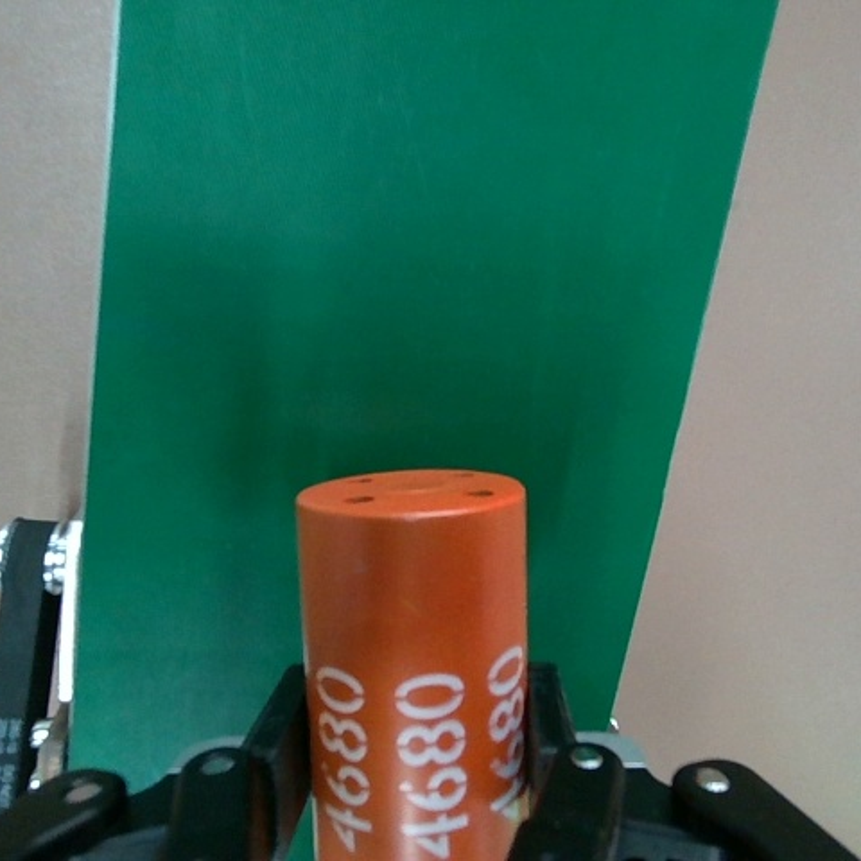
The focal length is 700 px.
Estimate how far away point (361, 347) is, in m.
0.168
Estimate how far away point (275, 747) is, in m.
0.124
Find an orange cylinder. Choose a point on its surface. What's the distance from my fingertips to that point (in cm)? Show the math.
Where the fingertips would meet: pixel (422, 701), depth: about 16.4 cm
Orange cylinder: pixel (411, 556), depth: about 11.5 cm
Forward = object depth - fingertip depth = 11.5 - 16.4 = -4.9 cm
Right of the fingertips: about 0.1 cm
Down from the fingertips: about -4.3 cm
Distance = sqrt(forward^2 + right^2 + down^2) = sqrt((-4.9)^2 + 0.1^2 + (-4.3)^2) = 6.5 cm
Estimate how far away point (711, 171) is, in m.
0.176
